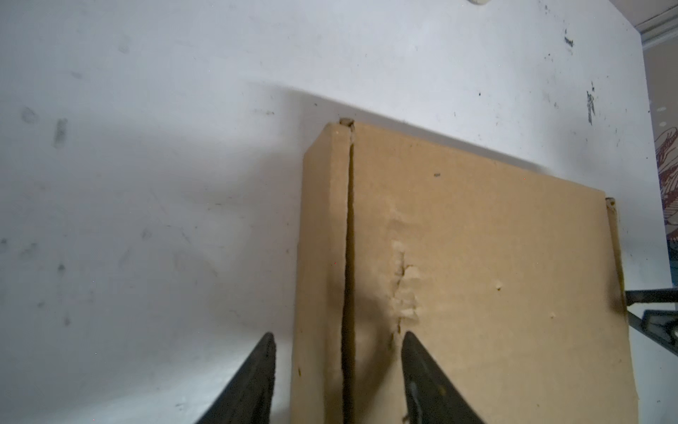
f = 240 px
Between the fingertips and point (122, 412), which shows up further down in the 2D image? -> Point (122, 412)
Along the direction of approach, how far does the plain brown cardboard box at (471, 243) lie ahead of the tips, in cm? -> 4.6
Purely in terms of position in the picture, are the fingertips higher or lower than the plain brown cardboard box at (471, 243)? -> Lower
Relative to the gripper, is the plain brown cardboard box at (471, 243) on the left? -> No
